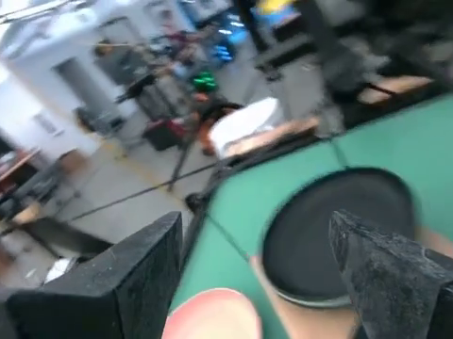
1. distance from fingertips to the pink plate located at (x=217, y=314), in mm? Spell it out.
Four hundred six millimetres
